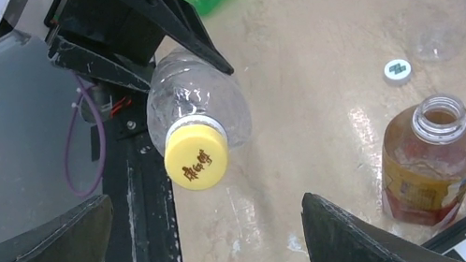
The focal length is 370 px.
Which horizontal direction must the amber-brown bottle itself travel to be centred in the picture?

left

Where is the white cap @ (398, 70) relative to the yellow cap @ (196, 159) in the image, left or right?

right

Seen from the camera, does the white cap @ (398, 70) have to move closer or farther to get over to the yellow cap @ (196, 159)?

closer

Is the yellow cap @ (196, 159) thinner than 43 mm across?

yes

Does sliding the white cap @ (398, 70) across to the amber-brown bottle bring it closer to the camera or take it farther from the camera?

closer

To drag the white cap @ (398, 70) across to the amber-brown bottle, does it go up or down in the image?

down

